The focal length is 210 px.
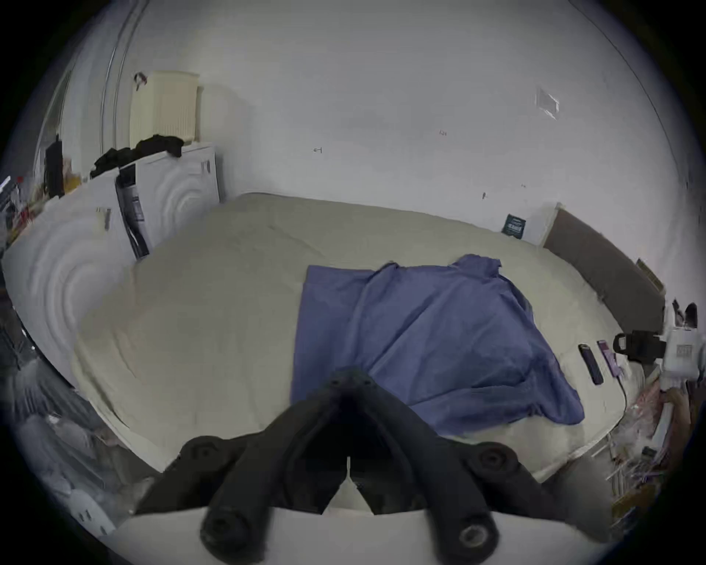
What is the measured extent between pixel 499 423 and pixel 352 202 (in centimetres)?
114.3

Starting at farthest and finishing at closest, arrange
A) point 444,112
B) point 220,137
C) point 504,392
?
point 220,137 → point 444,112 → point 504,392

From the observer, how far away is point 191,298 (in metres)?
0.378

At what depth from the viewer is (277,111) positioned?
0.824m

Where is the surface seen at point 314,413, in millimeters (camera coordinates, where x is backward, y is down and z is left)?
(-70, 51, 15)

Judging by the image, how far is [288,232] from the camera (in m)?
0.661

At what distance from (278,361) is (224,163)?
130.7 cm

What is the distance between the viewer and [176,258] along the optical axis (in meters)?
0.488

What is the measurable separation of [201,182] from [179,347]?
0.958 meters

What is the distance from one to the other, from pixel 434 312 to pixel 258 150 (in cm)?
121.7

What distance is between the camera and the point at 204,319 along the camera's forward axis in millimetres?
344

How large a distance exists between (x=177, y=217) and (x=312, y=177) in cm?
73.5

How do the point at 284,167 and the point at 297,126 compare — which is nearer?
the point at 297,126

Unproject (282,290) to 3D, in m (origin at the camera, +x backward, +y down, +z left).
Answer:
(-0.437, 0.015, 0.155)

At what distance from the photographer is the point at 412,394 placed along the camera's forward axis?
29.0 cm

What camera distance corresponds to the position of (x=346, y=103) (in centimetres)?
79.9

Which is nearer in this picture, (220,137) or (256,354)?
(256,354)

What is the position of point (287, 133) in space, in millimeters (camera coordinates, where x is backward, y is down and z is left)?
(-904, -810, 358)

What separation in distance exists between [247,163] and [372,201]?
787 millimetres

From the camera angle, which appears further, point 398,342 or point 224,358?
point 398,342

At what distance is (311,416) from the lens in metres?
0.068

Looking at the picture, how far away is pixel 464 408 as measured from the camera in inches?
10.37

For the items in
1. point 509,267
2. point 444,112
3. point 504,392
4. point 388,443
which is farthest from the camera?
point 444,112
